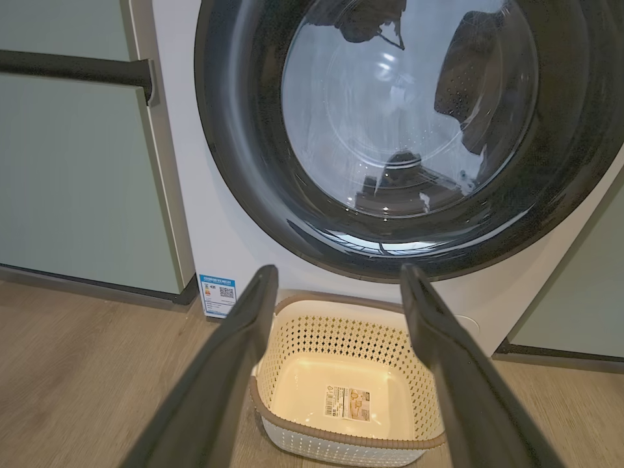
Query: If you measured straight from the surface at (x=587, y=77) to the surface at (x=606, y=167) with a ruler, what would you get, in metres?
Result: Approximately 0.103 metres.
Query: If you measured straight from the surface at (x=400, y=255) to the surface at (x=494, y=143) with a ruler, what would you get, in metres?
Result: Approximately 0.193 metres.
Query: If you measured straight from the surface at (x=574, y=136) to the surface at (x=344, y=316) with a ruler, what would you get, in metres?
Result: Approximately 0.441 metres.
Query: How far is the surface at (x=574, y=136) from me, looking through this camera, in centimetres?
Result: It's about 32.1 centimetres away.
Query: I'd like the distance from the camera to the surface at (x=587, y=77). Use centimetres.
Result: The depth is 28.8 centimetres.
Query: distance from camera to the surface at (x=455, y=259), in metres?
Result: The depth is 0.441 metres.
